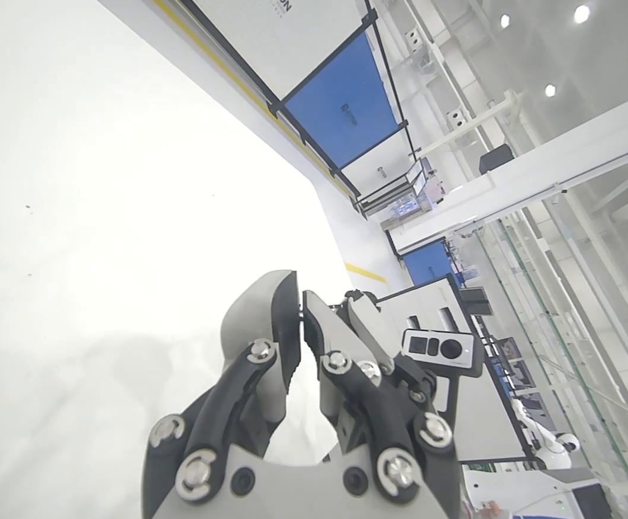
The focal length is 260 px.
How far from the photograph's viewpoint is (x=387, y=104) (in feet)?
7.733

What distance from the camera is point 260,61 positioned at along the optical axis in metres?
1.848

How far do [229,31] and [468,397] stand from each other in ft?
7.192

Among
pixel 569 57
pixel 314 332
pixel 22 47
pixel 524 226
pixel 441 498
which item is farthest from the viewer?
pixel 524 226

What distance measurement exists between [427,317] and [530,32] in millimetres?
4336

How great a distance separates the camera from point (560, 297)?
12.638 feet

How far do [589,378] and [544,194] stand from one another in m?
2.906

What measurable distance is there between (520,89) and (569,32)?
2.529 ft

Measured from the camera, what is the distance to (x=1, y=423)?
0.387ft

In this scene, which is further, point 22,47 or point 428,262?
point 428,262

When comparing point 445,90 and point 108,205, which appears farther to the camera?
point 445,90

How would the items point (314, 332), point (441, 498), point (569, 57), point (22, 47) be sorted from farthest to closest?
1. point (569, 57)
2. point (22, 47)
3. point (314, 332)
4. point (441, 498)

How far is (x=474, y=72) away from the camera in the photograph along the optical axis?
405.6 cm

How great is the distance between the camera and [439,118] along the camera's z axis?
4.001 m

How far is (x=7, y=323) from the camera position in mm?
135

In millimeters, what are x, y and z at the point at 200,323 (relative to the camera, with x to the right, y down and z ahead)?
(-113, 64, 250)

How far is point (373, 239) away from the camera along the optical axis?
349.1cm

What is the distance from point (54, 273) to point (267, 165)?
16.68 inches

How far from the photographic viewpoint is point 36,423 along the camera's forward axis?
0.421 ft

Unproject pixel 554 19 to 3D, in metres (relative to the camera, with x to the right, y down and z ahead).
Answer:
(2.484, -2.478, 3.141)

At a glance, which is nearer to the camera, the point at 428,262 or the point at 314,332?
the point at 314,332

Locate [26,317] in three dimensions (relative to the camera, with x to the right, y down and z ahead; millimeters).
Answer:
(-171, 35, 143)

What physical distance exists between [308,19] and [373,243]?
226.8 cm
